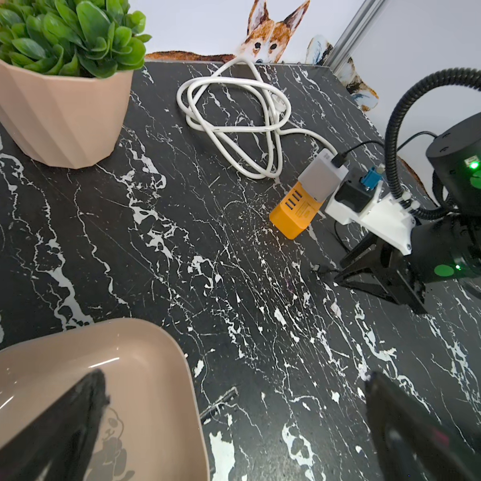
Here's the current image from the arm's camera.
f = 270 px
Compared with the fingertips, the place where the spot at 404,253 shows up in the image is higher.
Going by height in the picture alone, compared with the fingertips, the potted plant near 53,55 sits higher.
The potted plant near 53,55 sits 25.0 cm from the gripper's fingertips.
